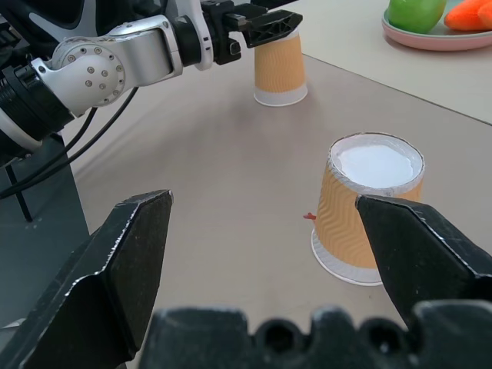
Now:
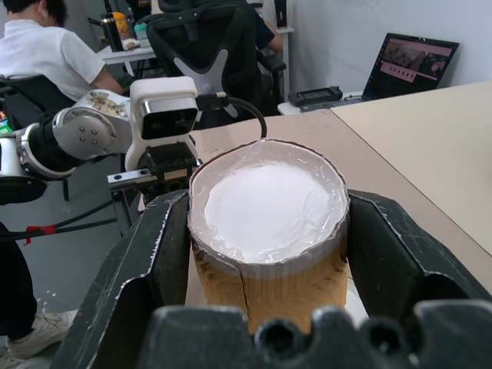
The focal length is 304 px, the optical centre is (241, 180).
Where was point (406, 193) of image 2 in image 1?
[318, 67]
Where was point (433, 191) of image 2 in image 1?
[337, 60]
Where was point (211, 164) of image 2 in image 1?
moved
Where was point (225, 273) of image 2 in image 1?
moved
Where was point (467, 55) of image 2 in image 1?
out of view
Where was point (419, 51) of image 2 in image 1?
out of view
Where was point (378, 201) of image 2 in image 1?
on the gripper
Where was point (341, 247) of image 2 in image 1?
on the gripper
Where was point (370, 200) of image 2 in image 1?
on the gripper
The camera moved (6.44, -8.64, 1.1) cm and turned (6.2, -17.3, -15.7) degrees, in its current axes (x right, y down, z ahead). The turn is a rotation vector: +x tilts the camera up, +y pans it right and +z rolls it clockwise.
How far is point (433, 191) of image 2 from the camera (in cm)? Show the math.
In image 1: (337, 60)
Lens distortion: small
Corrected for the turn = (337, 60) rotated by (-6.2, 17.3, 15.7) degrees = (476, 127)
Shift in y = 127 - 191 = -64 px
Pixels from centre = 127 - 180 = -53 px
Depth = (focal length × move down - pixels from centre × move ahead) / shift = (304 × (-8.64) - (-53) × 1.1) / (-64) = (-2626.56 - (-58.3)) / (-64) = -2568.26 / (-64) = 40.1 cm
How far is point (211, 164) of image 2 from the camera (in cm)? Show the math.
In image 1: it moved, so can't triangulate
Depth by eye ≈ 11.2 cm
